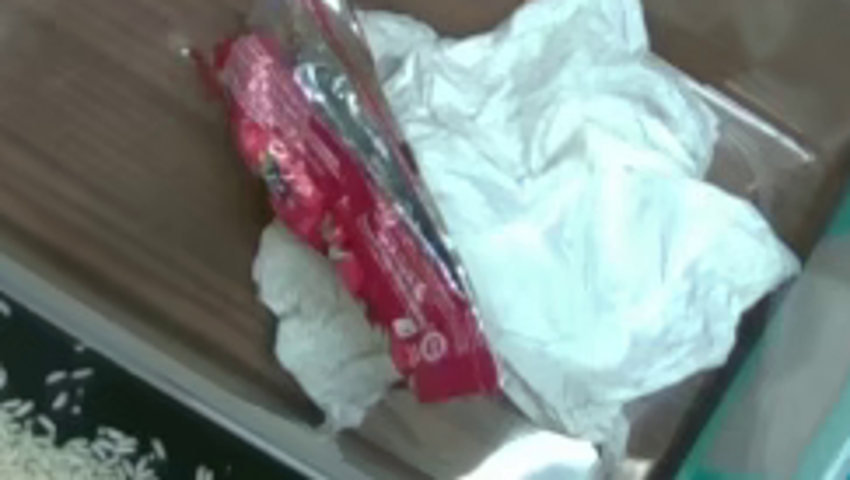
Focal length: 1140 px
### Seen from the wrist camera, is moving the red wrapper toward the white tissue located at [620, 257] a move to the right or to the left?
right

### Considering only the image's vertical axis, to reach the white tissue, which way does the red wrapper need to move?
down

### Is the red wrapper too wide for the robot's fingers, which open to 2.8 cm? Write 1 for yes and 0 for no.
1

